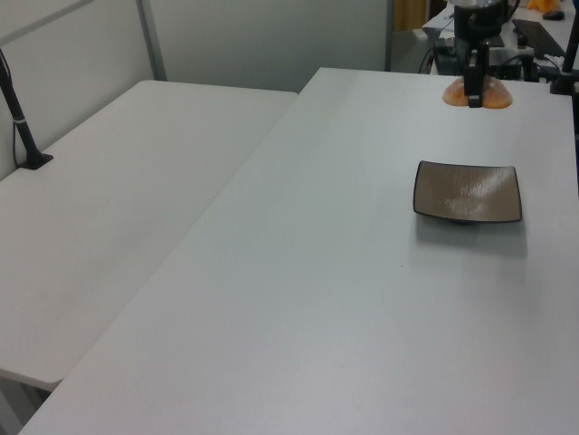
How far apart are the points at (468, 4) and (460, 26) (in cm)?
3.6
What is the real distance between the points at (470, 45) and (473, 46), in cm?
0.5
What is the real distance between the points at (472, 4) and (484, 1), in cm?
2.2
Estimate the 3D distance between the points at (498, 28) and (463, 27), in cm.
5.7
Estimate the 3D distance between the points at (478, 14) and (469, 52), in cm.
5.9
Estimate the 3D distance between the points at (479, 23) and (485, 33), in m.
0.021
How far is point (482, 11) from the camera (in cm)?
87.7
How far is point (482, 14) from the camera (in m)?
0.878
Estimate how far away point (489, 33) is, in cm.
89.4
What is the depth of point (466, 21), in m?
0.892
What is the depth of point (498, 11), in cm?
88.5
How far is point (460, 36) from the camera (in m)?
0.915
